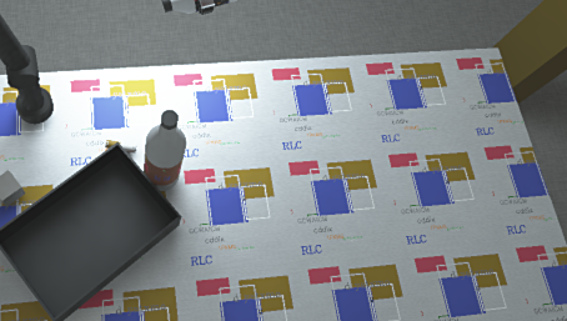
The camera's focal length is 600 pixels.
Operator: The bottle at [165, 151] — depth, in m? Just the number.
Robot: 1.06
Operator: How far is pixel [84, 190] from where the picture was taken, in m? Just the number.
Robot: 1.21
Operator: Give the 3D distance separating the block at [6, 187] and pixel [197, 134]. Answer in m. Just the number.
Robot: 0.41
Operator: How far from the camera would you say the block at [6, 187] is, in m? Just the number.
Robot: 1.13
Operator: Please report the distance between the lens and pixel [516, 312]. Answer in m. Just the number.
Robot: 1.34
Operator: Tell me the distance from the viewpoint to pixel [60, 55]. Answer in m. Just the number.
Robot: 1.97
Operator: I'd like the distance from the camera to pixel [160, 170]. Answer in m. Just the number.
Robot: 1.12
